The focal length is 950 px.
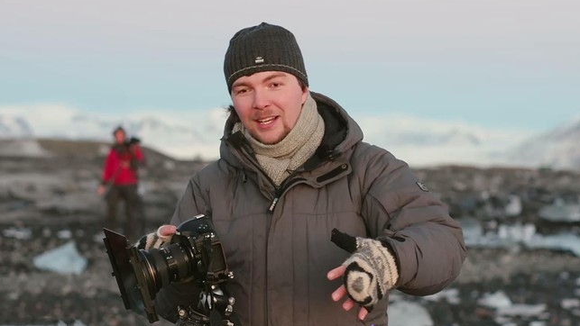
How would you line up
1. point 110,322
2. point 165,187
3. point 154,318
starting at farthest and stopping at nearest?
point 165,187, point 110,322, point 154,318

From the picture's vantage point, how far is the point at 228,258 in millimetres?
2985

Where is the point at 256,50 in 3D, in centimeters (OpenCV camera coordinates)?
(-11, -36, 308)

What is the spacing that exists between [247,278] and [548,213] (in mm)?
13809

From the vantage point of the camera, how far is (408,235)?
2728 millimetres

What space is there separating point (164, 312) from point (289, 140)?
0.71 meters

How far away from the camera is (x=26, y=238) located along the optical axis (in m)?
14.6

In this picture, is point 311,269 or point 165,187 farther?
point 165,187

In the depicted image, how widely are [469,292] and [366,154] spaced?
7.71 meters

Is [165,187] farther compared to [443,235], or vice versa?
[165,187]

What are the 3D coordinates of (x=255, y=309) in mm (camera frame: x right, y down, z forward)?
(-106, 452, 2921)

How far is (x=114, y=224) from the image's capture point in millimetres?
13417

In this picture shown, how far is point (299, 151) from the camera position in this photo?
301 centimetres

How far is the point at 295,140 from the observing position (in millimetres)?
2994

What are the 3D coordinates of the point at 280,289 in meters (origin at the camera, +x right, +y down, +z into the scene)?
(-0.03, 0.39, 2.90)

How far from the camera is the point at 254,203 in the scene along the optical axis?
2.99 metres

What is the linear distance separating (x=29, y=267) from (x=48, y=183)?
21.7 feet

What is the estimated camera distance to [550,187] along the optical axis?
60.9ft

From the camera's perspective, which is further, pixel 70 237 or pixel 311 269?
pixel 70 237

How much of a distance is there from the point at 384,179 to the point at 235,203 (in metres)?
0.49

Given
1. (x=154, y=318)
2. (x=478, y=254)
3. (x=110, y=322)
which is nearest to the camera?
(x=154, y=318)

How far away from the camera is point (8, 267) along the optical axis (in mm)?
12411

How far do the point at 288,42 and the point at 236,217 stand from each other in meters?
0.61
